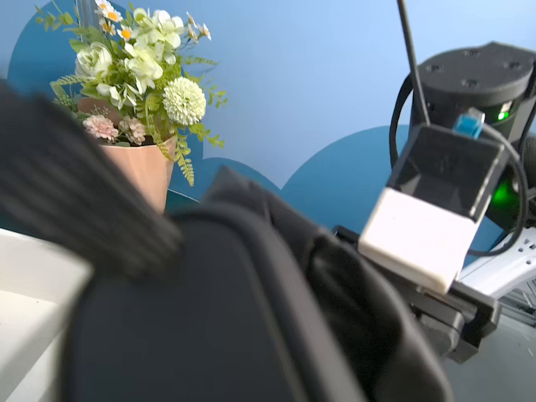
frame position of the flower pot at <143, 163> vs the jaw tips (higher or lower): higher
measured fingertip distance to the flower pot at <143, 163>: 44.2 cm
